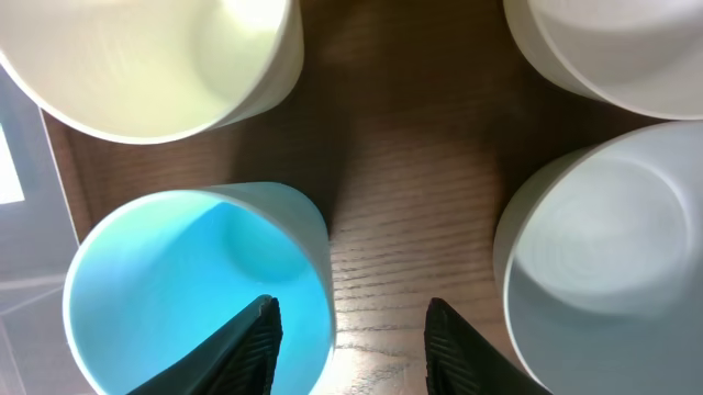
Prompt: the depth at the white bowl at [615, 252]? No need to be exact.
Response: The camera is 170mm from the white bowl at [615, 252].

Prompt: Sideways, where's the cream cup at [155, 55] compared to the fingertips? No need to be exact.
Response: Roughly 75mm left for the cream cup at [155, 55].

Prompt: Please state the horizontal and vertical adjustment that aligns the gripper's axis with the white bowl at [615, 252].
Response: To line the gripper up with the white bowl at [615, 252] in its own frame, it should move 129mm right and 25mm down.

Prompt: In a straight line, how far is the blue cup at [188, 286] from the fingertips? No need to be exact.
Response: 78mm away.

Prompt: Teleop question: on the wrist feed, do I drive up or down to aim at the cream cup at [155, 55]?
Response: Looks like up.

